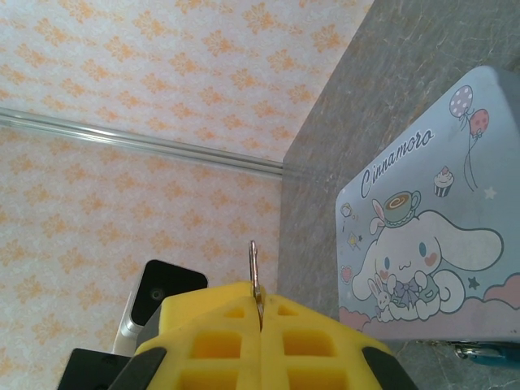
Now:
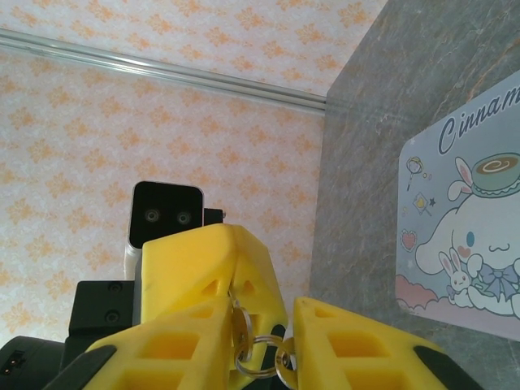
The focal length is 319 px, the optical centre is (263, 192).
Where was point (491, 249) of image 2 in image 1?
[400, 268]
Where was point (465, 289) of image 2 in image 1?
[387, 306]
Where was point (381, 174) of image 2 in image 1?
[331, 227]
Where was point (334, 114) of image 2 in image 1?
[289, 178]
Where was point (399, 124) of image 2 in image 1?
[341, 182]
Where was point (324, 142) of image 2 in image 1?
[282, 203]
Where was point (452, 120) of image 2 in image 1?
[367, 171]
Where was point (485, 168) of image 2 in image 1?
[391, 205]
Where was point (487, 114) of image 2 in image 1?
[388, 164]
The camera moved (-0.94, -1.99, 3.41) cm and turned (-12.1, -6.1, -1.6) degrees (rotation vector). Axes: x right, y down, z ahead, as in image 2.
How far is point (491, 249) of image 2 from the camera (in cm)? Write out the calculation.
In image 1: (400, 268)
Lens distortion: small
Corrected for the turn = (400, 268) rotated by (12.1, 6.1, 1.6) degrees = (436, 206)
Shift in x = 436 - 491 = -55 px
Pixels from centre = 436 - 263 = 173 px
Depth = (focal length * move right - pixels from centre * move ahead) / shift = (319 * (-0.94) - 173 * 3.41) / (-55) = (-299.86 - 589.93) / (-55) = -889.79 / (-55) = 16.2 cm
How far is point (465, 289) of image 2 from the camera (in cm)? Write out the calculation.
In image 1: (387, 306)
Lens distortion: small
Corrected for the turn = (387, 306) rotated by (12.1, 6.1, 1.6) degrees = (418, 242)
Shift in x = 418 - 465 = -47 px
Pixels from centre = 418 - 263 = 155 px
Depth = (focal length * move right - pixels from centre * move ahead) / shift = (319 * (-0.94) - 155 * 3.41) / (-47) = (-299.86 - 528.55) / (-47) = -828.41 / (-47) = 17.6 cm
